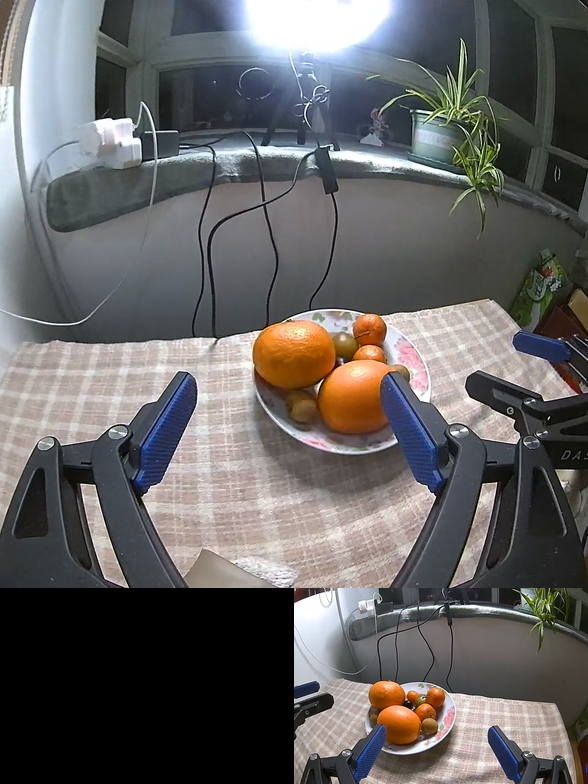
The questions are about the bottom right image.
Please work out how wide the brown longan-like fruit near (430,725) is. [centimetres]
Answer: About 2.7 centimetres
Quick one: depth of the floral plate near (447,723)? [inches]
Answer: About 8.5 inches
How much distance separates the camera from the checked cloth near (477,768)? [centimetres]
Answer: About 17.1 centimetres
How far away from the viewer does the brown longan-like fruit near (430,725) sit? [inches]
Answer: About 8.1 inches
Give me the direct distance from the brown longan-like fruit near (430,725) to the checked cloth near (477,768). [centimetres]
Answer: About 10.5 centimetres
